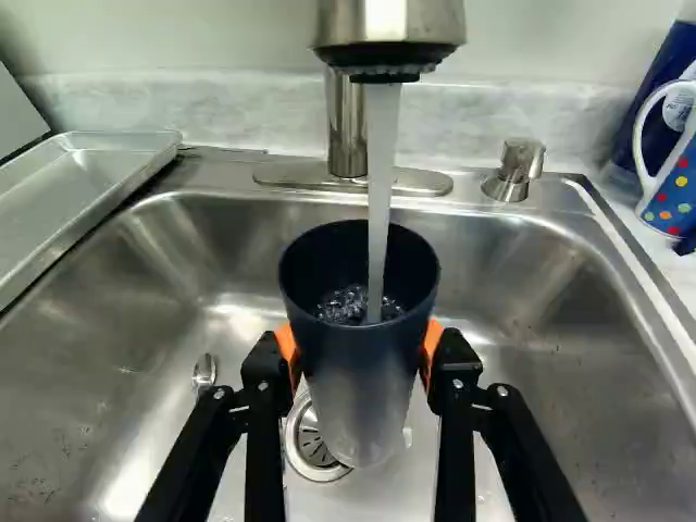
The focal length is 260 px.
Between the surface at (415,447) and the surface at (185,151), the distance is 54.0 centimetres.
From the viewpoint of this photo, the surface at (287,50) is 33.5 centimetres away.
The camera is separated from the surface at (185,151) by 39.9 centimetres.
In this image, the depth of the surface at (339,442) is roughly 15.5 centimetres.
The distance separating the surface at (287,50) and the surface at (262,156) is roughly 13.7 centimetres.
